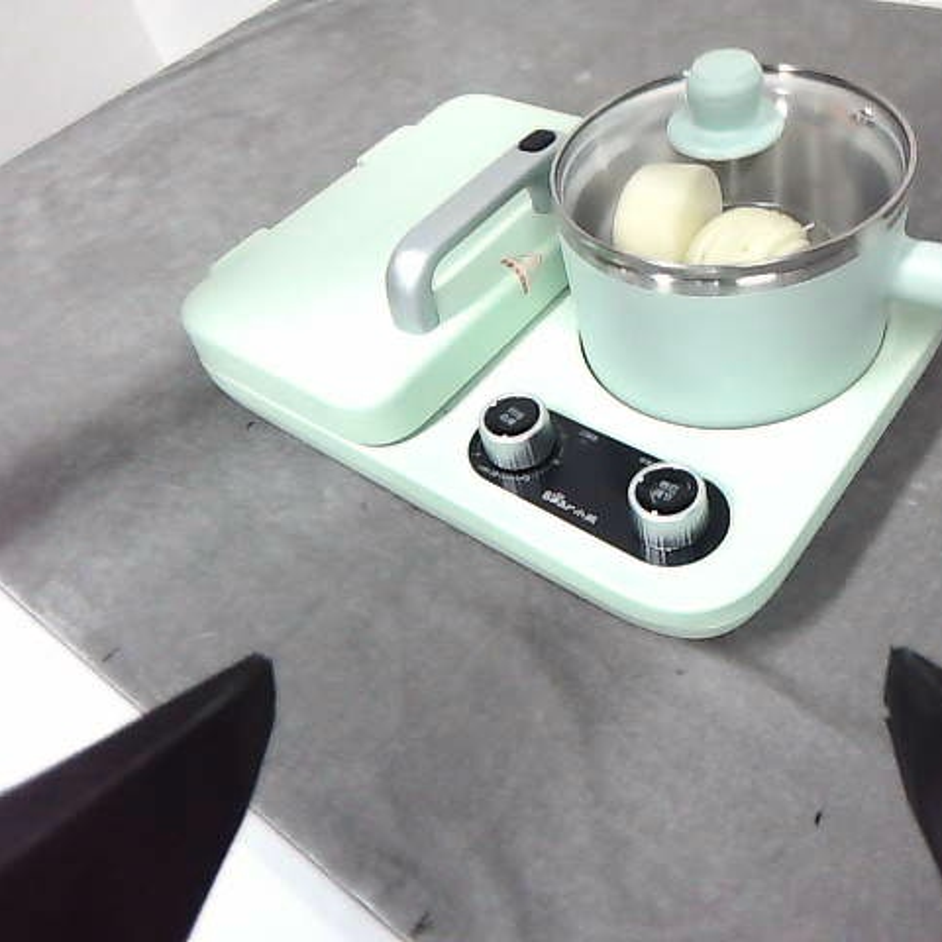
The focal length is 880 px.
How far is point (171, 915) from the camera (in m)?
0.10
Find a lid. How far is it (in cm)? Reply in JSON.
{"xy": [801, 142], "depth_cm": 40.3}
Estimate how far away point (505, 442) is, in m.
0.40
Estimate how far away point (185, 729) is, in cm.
9.9
